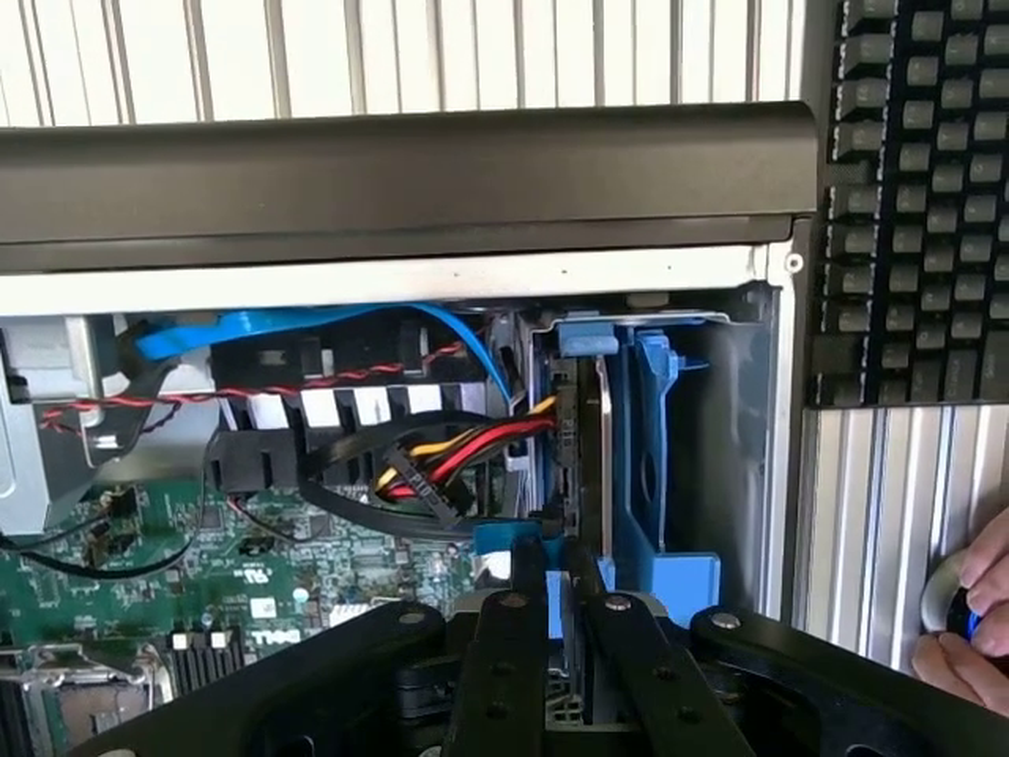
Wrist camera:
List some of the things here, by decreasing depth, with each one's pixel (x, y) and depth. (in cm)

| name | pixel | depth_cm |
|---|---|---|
| green circuit board | [276, 593] | 34.4 |
| black keyboard | [912, 292] | 30.8 |

